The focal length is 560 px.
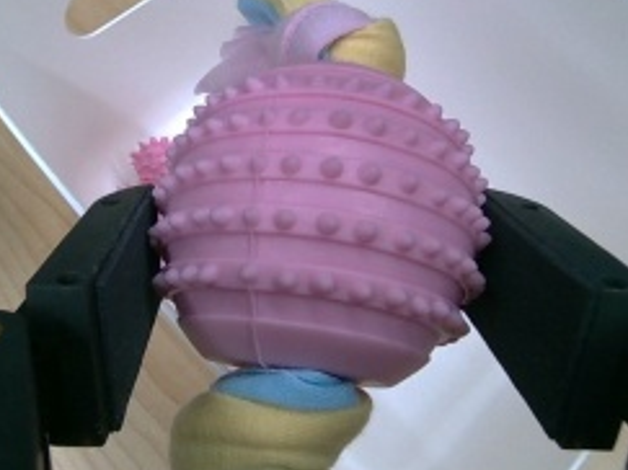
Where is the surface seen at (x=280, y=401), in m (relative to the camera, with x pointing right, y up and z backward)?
(-0.004, -0.021, -0.073)

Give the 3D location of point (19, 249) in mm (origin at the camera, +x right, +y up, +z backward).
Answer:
(-158, -8, -289)

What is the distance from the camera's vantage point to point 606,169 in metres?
0.244

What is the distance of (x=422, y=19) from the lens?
0.867ft

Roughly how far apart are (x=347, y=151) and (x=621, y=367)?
4.4cm

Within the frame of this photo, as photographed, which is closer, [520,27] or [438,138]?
[438,138]

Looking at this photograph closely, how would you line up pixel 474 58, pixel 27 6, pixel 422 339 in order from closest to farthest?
pixel 422 339 → pixel 27 6 → pixel 474 58

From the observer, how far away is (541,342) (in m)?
0.082

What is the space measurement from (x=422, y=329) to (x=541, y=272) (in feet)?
0.061

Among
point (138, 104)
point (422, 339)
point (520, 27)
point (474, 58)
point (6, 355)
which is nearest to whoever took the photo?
point (6, 355)

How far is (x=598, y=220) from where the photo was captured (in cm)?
26.0

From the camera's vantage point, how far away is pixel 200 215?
3.05 inches

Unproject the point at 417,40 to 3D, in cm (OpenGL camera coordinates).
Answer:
(5.0, 9.5, -27.5)

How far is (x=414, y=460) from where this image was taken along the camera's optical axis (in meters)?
0.270

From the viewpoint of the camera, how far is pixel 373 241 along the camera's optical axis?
7.4 cm

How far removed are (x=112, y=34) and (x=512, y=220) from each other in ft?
0.708

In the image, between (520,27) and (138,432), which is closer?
(520,27)

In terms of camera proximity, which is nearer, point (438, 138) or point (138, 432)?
point (438, 138)

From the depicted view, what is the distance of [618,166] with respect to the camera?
9.40 inches

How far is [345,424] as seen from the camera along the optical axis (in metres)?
0.076

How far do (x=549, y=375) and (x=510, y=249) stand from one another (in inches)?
0.77

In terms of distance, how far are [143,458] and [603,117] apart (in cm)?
24.9

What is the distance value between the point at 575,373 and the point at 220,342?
4.6cm
